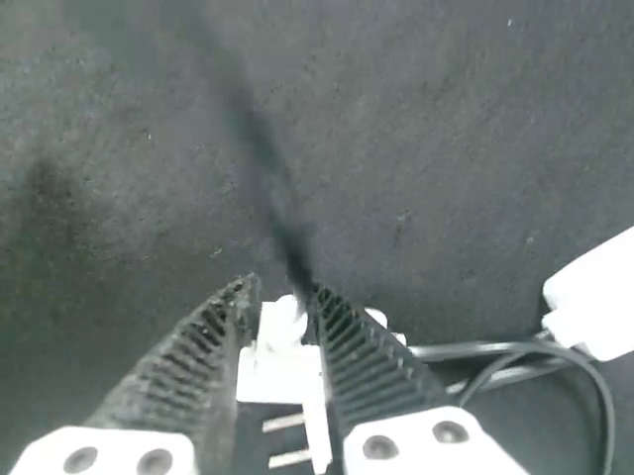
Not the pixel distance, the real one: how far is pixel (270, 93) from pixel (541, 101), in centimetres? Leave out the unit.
9.6
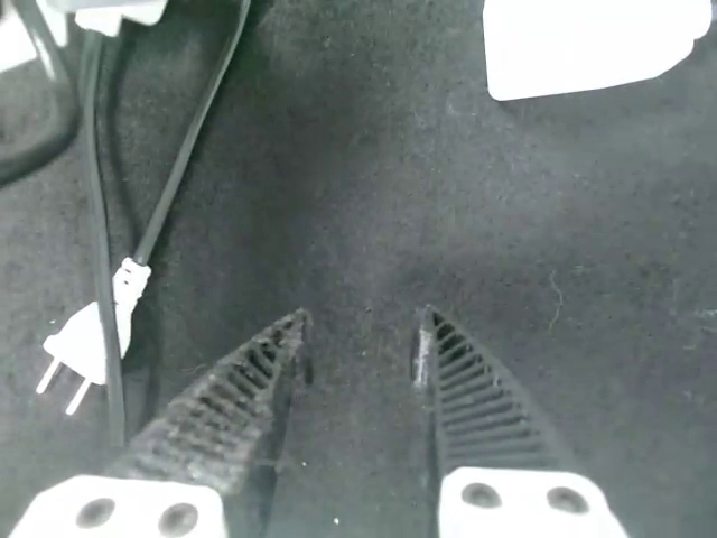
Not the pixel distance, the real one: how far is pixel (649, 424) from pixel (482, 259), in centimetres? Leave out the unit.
6.8
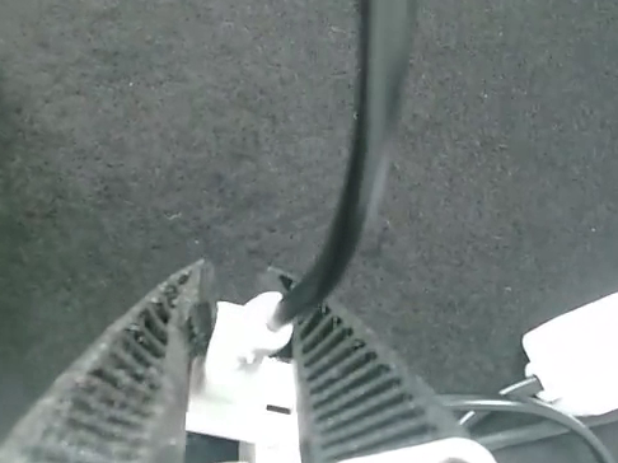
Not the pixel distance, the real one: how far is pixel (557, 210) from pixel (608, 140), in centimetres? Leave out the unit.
4.4
